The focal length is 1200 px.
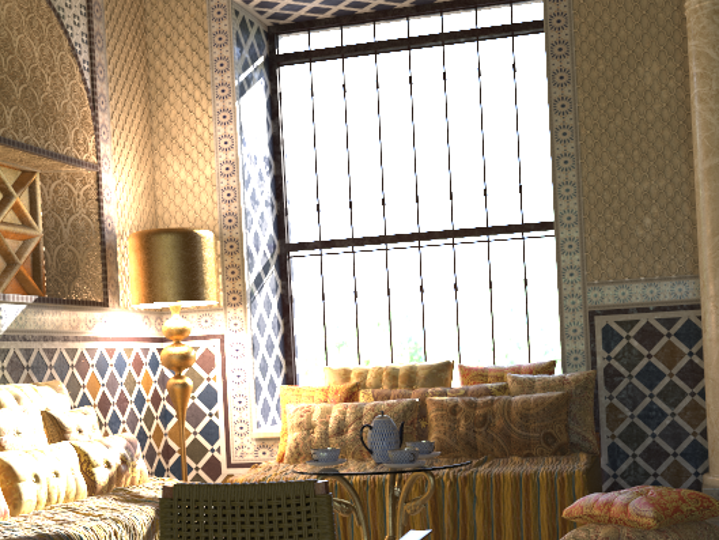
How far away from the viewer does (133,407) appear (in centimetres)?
1050

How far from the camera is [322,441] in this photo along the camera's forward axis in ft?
32.3

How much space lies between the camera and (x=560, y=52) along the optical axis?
1033 centimetres

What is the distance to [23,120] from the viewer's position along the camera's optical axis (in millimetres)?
9172

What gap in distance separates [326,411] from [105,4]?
403 centimetres

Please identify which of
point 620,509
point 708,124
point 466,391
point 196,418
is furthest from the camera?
point 196,418

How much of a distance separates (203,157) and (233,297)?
4.32 feet

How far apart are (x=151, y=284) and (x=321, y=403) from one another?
5.70 ft

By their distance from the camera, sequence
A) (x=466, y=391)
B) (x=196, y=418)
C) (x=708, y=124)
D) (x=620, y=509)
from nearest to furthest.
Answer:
(x=620, y=509) → (x=708, y=124) → (x=466, y=391) → (x=196, y=418)

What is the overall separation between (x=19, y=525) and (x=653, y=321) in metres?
5.51

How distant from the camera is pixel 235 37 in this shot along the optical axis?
1124 cm

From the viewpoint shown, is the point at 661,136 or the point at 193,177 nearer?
the point at 661,136

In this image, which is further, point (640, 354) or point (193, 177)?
point (193, 177)

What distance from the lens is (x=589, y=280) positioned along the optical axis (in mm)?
10146

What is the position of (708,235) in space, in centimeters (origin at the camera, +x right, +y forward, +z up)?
(262, 909, 25)

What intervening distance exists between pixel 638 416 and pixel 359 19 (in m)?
4.69

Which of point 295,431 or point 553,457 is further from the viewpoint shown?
point 295,431

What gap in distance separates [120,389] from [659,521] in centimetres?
488

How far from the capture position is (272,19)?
11910 millimetres

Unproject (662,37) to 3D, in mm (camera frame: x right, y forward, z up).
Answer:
(2492, 10112, 1898)

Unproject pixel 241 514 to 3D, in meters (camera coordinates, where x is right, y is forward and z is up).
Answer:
(-0.41, 4.11, -0.85)

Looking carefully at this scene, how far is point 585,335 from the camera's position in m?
10.1

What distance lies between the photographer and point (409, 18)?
1213 cm
